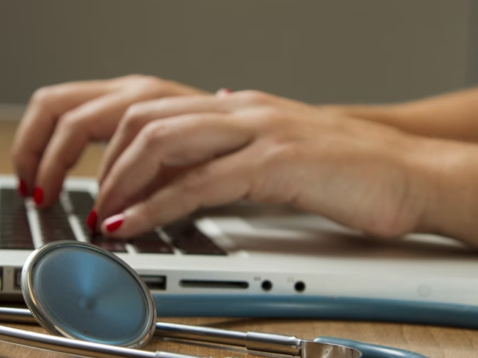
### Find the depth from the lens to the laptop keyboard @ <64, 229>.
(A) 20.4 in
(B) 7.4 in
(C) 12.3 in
A

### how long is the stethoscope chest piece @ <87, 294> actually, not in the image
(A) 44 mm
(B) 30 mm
A

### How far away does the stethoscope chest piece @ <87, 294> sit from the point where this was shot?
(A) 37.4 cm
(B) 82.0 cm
A

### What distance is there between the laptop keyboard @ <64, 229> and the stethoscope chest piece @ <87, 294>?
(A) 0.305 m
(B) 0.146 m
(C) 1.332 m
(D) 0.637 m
B

